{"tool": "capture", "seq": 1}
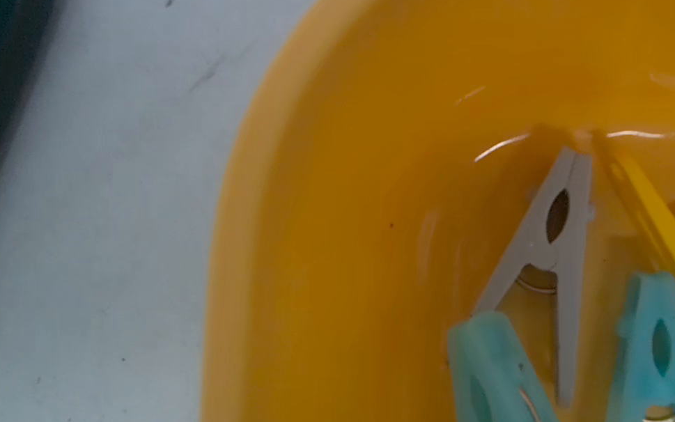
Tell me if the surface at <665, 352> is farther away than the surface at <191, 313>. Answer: No
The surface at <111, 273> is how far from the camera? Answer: 14.2 cm
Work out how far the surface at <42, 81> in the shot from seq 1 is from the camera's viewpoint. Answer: 15.0 cm
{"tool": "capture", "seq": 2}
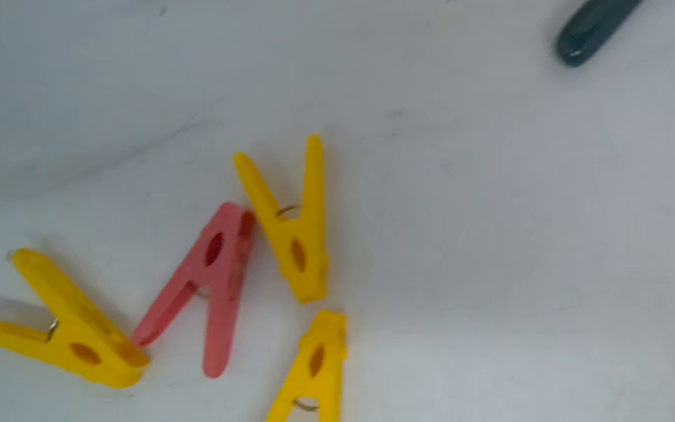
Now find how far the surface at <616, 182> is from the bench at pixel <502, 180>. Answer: 4.4 cm
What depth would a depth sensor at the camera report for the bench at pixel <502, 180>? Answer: 16.9 cm
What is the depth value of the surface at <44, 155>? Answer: 20.3 cm
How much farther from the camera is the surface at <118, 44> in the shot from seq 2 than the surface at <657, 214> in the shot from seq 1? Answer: 11.2 cm
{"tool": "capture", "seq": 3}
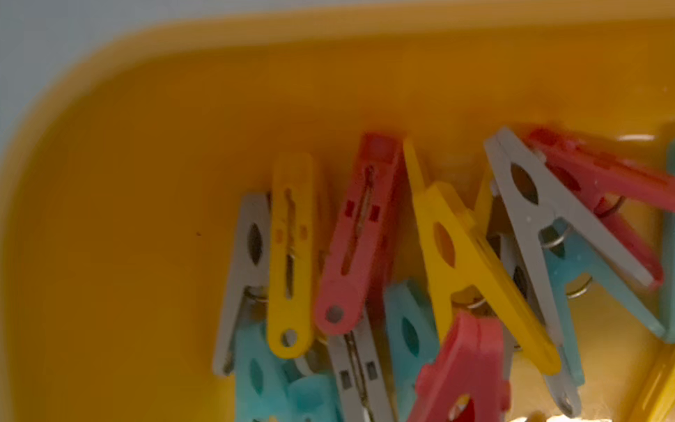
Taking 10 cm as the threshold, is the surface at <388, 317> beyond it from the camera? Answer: Yes
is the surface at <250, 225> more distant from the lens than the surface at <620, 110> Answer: Yes
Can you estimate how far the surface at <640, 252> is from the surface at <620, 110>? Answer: 3.8 cm
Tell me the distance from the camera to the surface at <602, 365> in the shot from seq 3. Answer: 12.3 cm
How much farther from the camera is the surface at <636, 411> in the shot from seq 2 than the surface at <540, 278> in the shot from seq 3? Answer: 4.0 cm
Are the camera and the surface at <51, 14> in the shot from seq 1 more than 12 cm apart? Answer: Yes
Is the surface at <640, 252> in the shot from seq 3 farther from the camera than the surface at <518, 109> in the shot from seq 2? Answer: No
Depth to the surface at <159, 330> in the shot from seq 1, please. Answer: 13.7 cm
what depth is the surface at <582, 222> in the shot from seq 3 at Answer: 10.9 cm
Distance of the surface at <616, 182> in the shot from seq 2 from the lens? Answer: 16.0 cm
